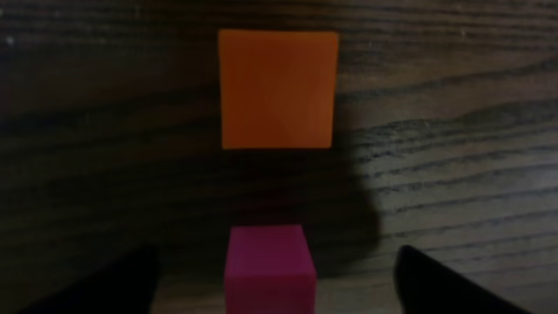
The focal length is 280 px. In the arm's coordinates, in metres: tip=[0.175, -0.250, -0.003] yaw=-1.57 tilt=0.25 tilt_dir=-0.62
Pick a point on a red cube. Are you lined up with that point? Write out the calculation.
Red cube: pixel (270, 271)
Where the gripper would land: (273, 262)
Offset right in the picture ≈ -0.002 m
Offset up in the picture ≈ 0.010 m, after correcting for the viewing angle (in raw pixels, the point is below the landing spot)
Picture right, in the arm's axes = (cos(yaw), sin(yaw)) = (cos(-1.57), sin(-1.57)) = (0.001, -1.000)
Picture up, in the arm's axes = (-sin(yaw), cos(yaw)) = (1.000, 0.001)
Move = offset right × picture right + offset up × picture up = -0.002 × (0.001, -1.000) + 0.010 × (1.000, 0.001) = (0.010, 0.002) m
Goal = tip + move = (0.175, -0.250) + (0.010, 0.002) = (0.185, -0.248) m
Length of the move = √(0.010² + 0.002²) = 0.010 m
Lined up (within 0.02 m)? 0.010 < 0.02, so yes
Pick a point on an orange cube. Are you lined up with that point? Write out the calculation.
Orange cube: pixel (277, 64)
Where the gripper would land: (273, 262)
Offset right in the picture ≈ 0.001 m
Offset up in the picture ≈ 0.064 m
Picture right, in the arm's axes = (cos(yaw), sin(yaw)) = (cos(-1.57), sin(-1.57)) = (0.001, -1.000)
Picture up, in the arm's axes = (-sin(yaw), cos(yaw)) = (1.000, 0.001)
Move = offset right × picture right + offset up × picture up = 0.001 × (0.001, -1.000) + 0.064 × (1.000, 0.001) = (0.064, -0.001) m
Goal = tip + move = (0.175, -0.250) + (0.064, -0.001) = (0.239, -0.251) m
Length of the move = √(0.064² + (-0.001)²) = 0.064 m
Lined up (within 0.02 m)? 0.064 ≥ 0.02, so no
